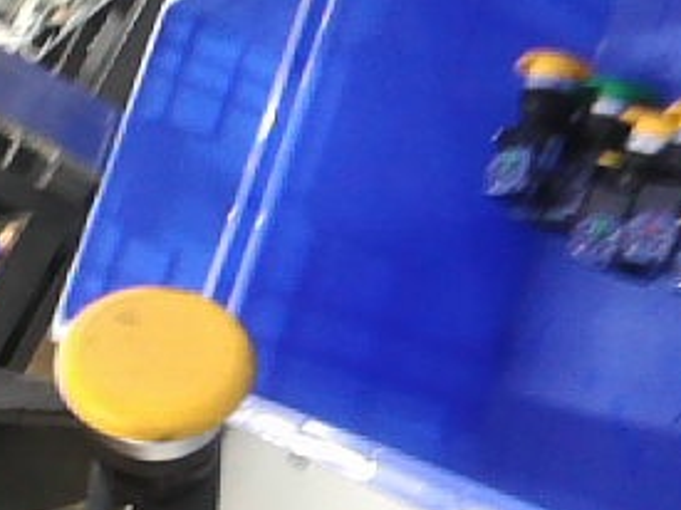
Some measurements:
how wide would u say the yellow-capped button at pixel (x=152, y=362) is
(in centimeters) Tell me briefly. Looks like 3.8 cm.
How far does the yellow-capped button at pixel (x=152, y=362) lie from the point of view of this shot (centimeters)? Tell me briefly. 23.5 cm or so.
